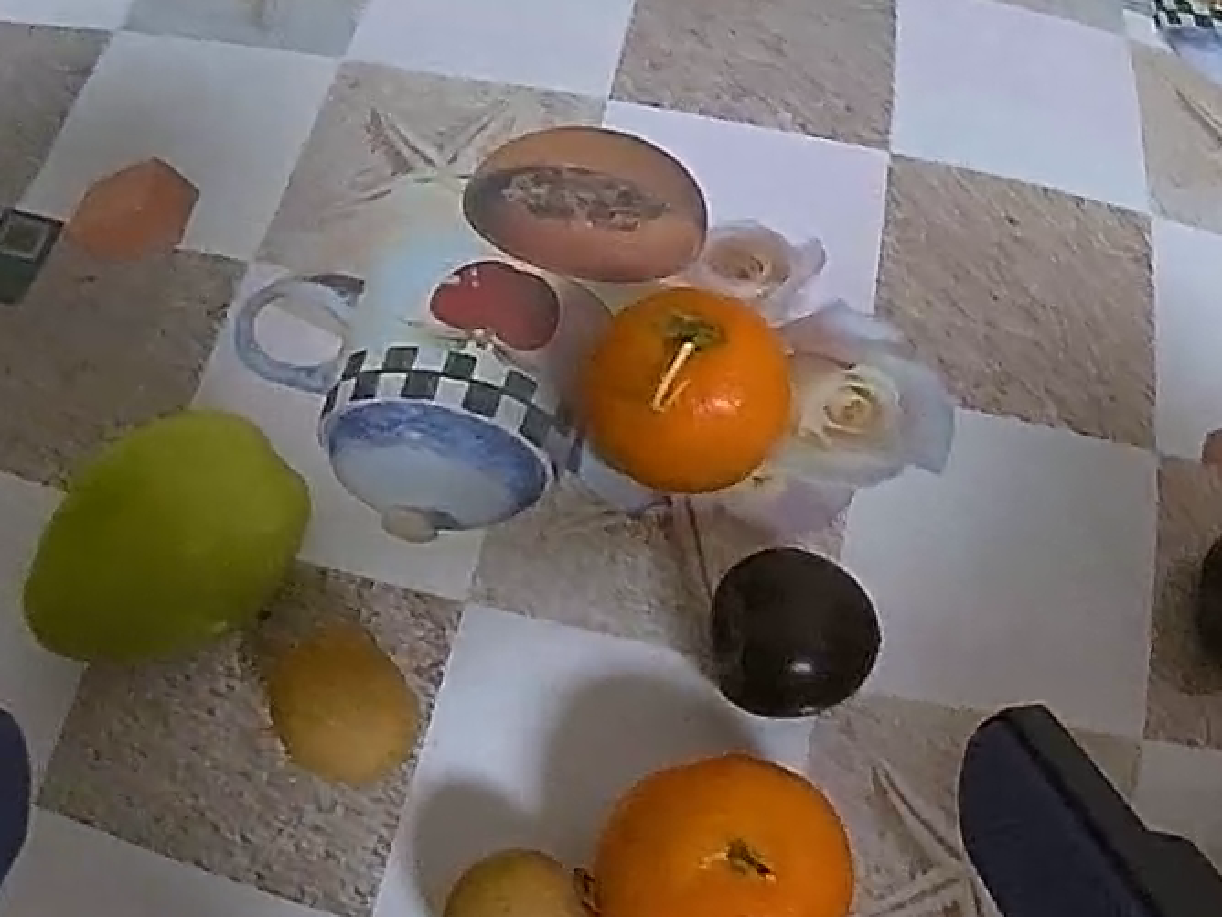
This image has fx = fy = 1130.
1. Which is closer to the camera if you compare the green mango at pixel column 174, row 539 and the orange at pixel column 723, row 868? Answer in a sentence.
When the green mango at pixel column 174, row 539 and the orange at pixel column 723, row 868 are compared by distance to the camera, the closer is the orange.
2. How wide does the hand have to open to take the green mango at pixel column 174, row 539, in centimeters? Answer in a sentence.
The green mango at pixel column 174, row 539 has a width of 4.0 centimeters.
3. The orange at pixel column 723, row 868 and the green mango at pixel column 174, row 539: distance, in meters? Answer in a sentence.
The straight-line distance between the orange at pixel column 723, row 868 and the green mango at pixel column 174, row 539 is 0.101 meters.
